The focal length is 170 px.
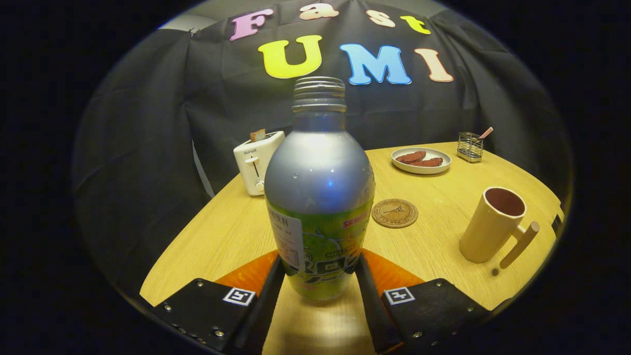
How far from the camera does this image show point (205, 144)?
0.704 metres

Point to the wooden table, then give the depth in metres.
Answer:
(227,234), 0.298 metres

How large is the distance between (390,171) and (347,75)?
0.541 m

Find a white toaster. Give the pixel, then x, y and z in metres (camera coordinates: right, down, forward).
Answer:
(256, 161), at (-0.136, -0.044, 0.381)

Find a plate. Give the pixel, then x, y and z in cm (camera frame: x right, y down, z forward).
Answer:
(422, 171), at (27.6, -2.0, 38.2)

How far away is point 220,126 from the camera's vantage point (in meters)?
0.677

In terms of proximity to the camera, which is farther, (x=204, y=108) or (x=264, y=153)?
(x=204, y=108)

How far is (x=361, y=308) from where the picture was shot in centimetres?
12.6

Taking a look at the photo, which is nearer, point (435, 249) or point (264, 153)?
point (435, 249)

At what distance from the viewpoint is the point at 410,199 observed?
0.307 meters

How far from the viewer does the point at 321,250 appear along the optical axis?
86 millimetres

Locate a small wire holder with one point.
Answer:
(470, 146)

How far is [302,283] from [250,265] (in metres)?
0.043

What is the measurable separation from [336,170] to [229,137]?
781mm

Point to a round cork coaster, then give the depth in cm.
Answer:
(394, 213), 26.8 cm

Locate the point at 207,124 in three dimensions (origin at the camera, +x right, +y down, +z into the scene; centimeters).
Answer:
(-51.4, -29.3, 66.3)

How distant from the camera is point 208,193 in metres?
0.801

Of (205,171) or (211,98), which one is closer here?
(211,98)

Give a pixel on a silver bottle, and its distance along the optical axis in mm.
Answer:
[318, 187], 73 mm

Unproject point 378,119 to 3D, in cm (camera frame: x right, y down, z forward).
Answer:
(28.5, -30.7, 70.5)

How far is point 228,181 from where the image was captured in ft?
2.623

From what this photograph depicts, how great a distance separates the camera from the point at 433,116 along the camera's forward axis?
2.233ft

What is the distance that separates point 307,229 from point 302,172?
3.2 centimetres
